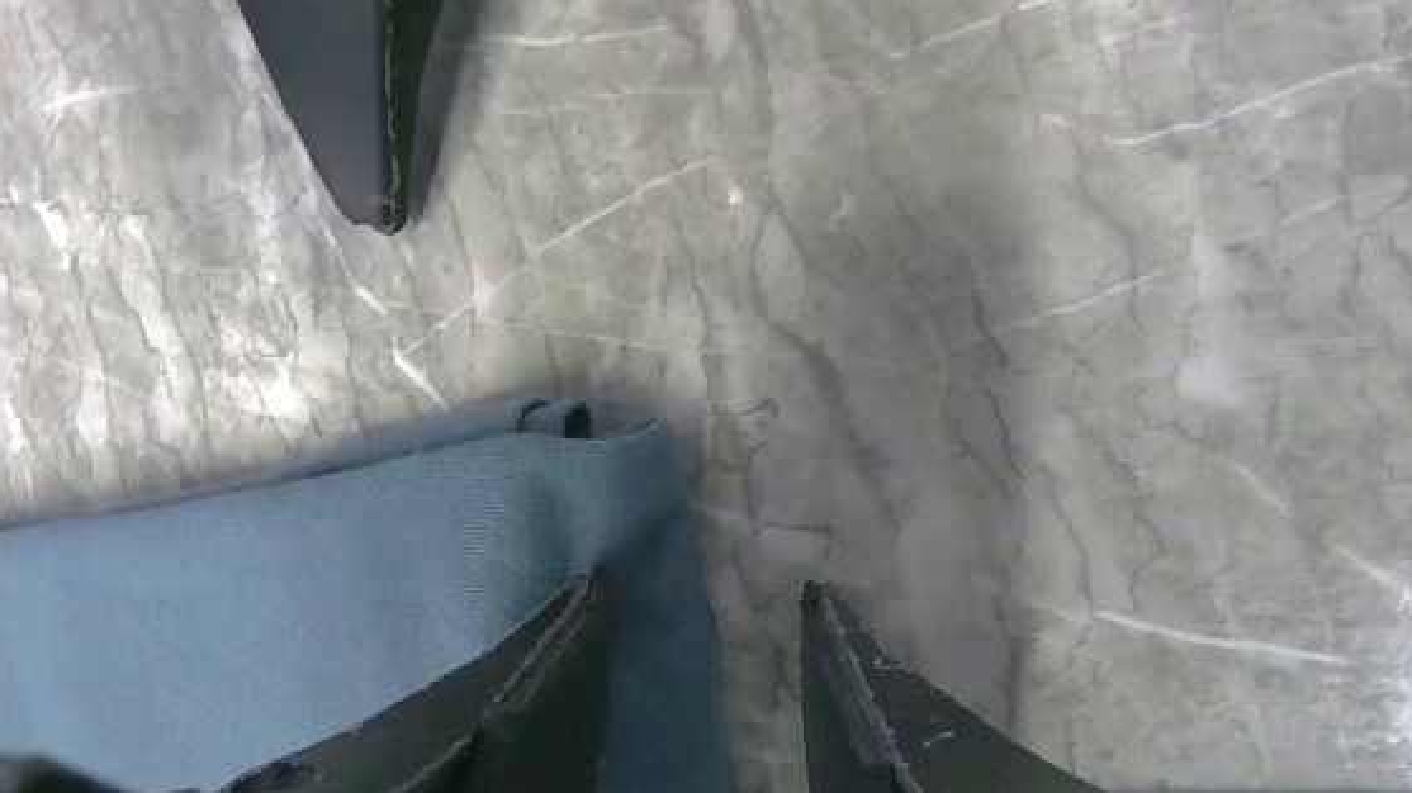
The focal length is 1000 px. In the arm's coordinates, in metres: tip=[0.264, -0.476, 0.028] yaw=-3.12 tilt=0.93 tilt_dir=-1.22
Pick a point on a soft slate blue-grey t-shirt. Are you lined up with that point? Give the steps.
Soft slate blue-grey t-shirt: at (166, 644)
Spot straight below the gripper: (734, 594)
Error right in the picture ≈ -0.125 m
Error up in the picture ≈ -0.018 m
Picture right, in the arm's axes = (cos(yaw), sin(yaw)) = (cos(-3.12), sin(-3.12)) = (-1.000, -0.022)
Picture up, in the arm's axes = (-sin(yaw), cos(yaw)) = (0.022, -1.000)
Move = error right · picture right + error up · picture up = -0.125 · (-1.000, -0.022) + (-0.018) · (0.022, -1.000) = (0.125, 0.021) m
Target = tip + move = (0.264, -0.476) + (0.125, 0.021) = (0.389, -0.455) m
Distance to move = √(0.125² + 0.021²) = 0.127 m
Lined up (within 0.02 m)? 0.127 ≥ 0.02, so no
